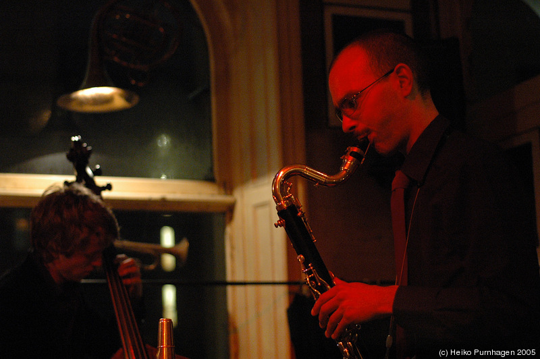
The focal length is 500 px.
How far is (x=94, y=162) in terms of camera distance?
9.80 ft

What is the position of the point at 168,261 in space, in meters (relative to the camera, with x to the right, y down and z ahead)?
(-0.61, 0.49, 3.03)

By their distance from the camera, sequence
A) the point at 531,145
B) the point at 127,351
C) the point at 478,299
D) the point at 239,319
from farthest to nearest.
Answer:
the point at 239,319, the point at 531,145, the point at 127,351, the point at 478,299

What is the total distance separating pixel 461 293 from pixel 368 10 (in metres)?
2.30

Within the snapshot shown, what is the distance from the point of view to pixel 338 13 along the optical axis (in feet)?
9.73

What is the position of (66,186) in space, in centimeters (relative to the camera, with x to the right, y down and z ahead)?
(-90, 3, 222)

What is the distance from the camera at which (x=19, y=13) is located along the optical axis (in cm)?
298

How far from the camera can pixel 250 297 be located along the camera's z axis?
297 centimetres

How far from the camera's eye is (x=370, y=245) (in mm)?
2799

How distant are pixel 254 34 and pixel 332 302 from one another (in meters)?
2.25

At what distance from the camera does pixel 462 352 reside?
117 centimetres

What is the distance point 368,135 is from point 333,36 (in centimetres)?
166

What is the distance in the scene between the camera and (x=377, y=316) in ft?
3.87

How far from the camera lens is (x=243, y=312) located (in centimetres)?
301

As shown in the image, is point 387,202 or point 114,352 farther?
point 387,202

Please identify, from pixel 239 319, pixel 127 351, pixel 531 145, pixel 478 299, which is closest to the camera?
pixel 478 299

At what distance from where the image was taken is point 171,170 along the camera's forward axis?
10.4 ft

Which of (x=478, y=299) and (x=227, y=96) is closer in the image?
(x=478, y=299)

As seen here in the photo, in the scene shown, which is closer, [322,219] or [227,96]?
[322,219]

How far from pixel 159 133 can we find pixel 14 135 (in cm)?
82

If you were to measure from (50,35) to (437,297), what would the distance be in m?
2.80

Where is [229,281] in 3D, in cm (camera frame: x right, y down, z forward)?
(-25, 62, 306)

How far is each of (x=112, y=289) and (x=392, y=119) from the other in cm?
132
